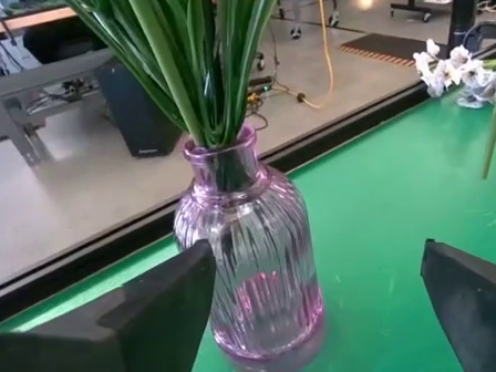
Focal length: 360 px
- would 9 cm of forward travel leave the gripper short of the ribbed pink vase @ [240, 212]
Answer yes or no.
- no
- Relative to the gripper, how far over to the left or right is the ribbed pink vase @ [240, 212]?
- Roughly 30 mm left.
